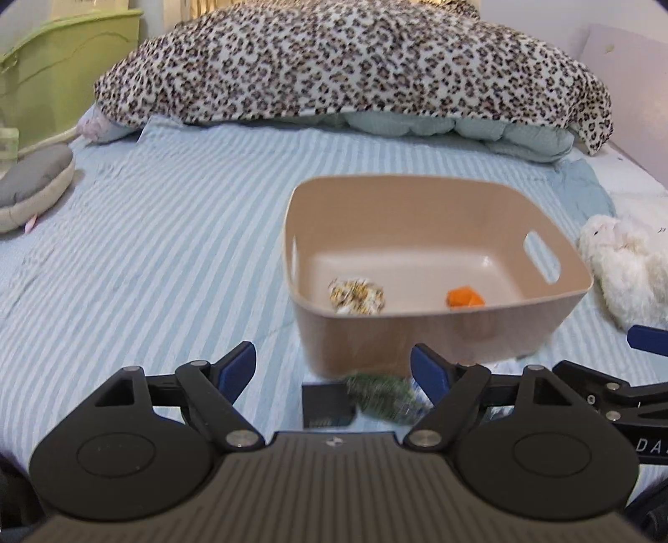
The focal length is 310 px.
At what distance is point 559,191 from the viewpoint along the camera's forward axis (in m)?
0.60

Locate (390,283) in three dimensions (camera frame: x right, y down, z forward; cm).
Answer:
(6.5, 1.4, 36.8)

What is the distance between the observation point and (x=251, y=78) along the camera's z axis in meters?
0.63

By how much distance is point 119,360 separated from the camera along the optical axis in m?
0.26

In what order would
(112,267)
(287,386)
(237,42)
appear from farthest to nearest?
(237,42) → (112,267) → (287,386)

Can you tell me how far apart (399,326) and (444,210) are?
229 millimetres

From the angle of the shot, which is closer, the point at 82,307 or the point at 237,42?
the point at 82,307

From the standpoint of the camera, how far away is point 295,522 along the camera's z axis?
38mm

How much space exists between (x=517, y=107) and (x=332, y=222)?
0.60 meters

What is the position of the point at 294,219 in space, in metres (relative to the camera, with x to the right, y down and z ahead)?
(-0.042, -0.054, 0.315)

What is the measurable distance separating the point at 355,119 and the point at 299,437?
0.77 meters

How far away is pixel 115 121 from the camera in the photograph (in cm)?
64.2

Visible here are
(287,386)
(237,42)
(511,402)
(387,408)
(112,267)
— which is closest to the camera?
(511,402)

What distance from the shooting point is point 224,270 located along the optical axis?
1.195ft

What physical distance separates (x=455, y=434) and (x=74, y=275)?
0.49m

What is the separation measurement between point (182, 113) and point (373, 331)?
30.75 inches

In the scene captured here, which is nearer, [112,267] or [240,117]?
[112,267]

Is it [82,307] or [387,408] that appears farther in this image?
[82,307]

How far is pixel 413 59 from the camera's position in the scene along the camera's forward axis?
0.57m

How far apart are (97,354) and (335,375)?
0.26 meters

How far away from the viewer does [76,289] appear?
1.044 ft

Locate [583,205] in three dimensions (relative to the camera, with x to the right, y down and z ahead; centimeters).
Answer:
(59.0, -15.7, 55.4)

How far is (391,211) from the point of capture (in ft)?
1.23
